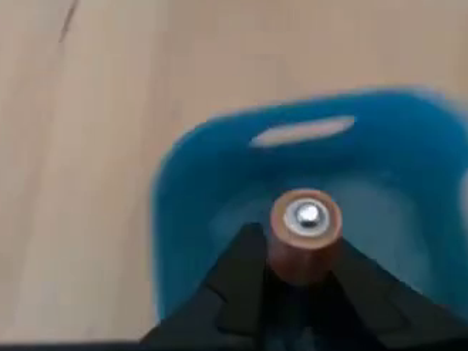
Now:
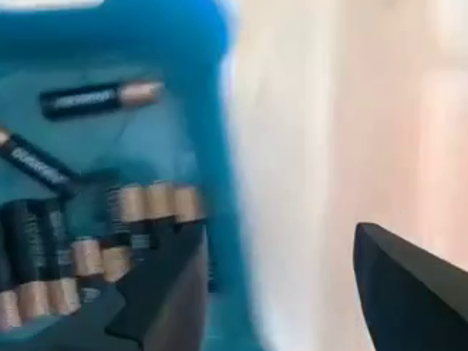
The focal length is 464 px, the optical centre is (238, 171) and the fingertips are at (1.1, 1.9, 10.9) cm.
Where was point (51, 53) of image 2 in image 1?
[293, 173]
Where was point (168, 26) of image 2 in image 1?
[407, 142]
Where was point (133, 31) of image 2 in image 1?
[370, 149]
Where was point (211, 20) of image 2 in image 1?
[455, 138]
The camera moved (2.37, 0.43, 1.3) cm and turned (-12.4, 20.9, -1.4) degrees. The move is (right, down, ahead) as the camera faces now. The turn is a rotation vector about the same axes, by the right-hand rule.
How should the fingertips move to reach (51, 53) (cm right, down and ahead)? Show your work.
Match in image 1: (293, 173)
Lens distortion: small
Without the rotation = (293, 173) rotated by (12.4, -20.9, 1.4) degrees = (121, 68)
Parallax in x = 121 − 51 = 70 px
Pixels from centre = 121 − 238 = -117 px
Depth = (focal length × move right − pixels from centre × move ahead) / parallax = (464 × 2.37 − (-117) × 1.3) / 70 = (1099.68 − (-152.1)) / 70 = 1251.78 / 70 = 17.9 cm
Right of the camera = (x − centre x) × depth / focal length = (51 − 238) × 17.9 / 464 = -7.2 cm
Down from the camera = (y − centre y) × depth / focal length = (53 − 171) × 17.9 / 464 = -4.6 cm
Offset = (right, down, depth) − fingertips = (-7.2, -4.6, 17.9) − (1.1, 1.9, 10.9) = (-8.3, -6.5, 7.0) cm
Between the fingers? no
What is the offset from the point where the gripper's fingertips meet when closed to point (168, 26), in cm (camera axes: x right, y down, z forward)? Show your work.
Match in image 1: (407, 142)
Lens distortion: small
Without the rotation = (407, 142) rotated by (12.4, -20.9, 1.4) degrees = (235, 44)
Parallax in x = 235 − 168 = 67 px
Pixels from centre = 235 − 238 = -3 px
Depth = (focal length × move right − pixels from centre × move ahead) / parallax = (464 × 2.37 − (-3) × 1.3) / 67 = (1099.68 − (-3.9)) / 67 = 1103.58 / 67 = 16.5 cm
Right of the camera = (x − centre x) × depth / focal length = (168 − 238) × 16.5 / 464 = -2.5 cm
Down from the camera = (y − centre y) × depth / focal length = (26 − 171) × 16.5 / 464 = -5.2 cm
Offset = (right, down, depth) − fingertips = (-2.5, -5.2, 16.5) − (1.1, 1.9, 10.9) = (-3.6, -7.1, 5.6) cm
Between the fingers? no
